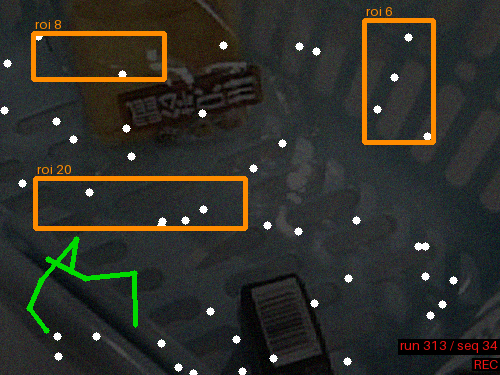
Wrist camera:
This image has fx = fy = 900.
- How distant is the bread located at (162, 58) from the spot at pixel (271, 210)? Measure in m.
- Roughly 0.091 m
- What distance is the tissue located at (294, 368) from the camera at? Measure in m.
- Roughly 0.337 m
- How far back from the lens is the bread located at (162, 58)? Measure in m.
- Roughly 0.391 m
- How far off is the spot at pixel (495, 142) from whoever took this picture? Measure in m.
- Roughly 0.386 m
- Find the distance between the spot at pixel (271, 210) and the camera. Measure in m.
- Roughly 0.430 m
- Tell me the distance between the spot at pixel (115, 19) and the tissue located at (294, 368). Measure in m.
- Roughly 0.167 m
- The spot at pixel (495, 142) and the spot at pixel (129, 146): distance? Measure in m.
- Roughly 0.169 m
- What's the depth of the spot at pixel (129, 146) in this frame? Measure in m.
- Roughly 0.437 m
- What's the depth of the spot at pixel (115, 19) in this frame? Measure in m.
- Roughly 0.390 m
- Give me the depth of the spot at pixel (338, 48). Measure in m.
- Roughly 0.411 m
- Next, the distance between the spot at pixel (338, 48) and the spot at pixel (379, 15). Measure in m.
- Roughly 0.033 m
